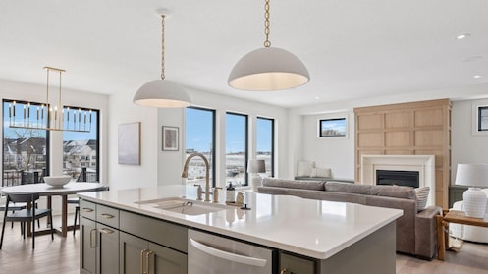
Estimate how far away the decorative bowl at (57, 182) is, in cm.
459.0
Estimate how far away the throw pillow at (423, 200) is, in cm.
389.8
